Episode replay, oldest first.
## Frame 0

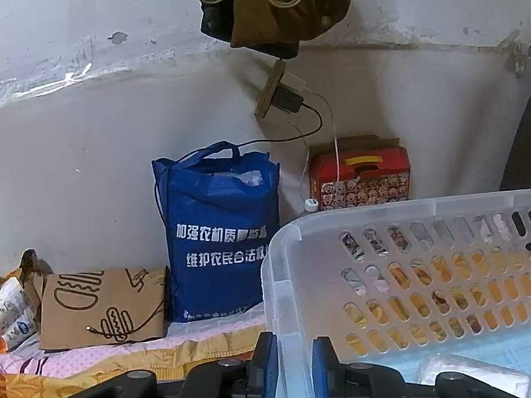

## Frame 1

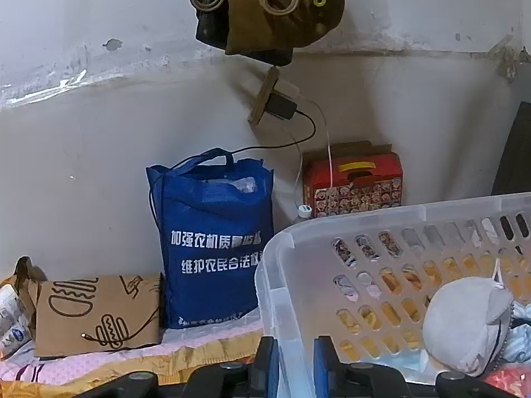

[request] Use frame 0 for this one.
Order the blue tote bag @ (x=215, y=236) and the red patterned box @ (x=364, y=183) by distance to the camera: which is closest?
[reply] blue tote bag
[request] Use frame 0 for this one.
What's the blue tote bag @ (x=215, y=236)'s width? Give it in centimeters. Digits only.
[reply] 24.4
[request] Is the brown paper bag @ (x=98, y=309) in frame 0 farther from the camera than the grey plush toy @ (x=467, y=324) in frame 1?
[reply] Yep.
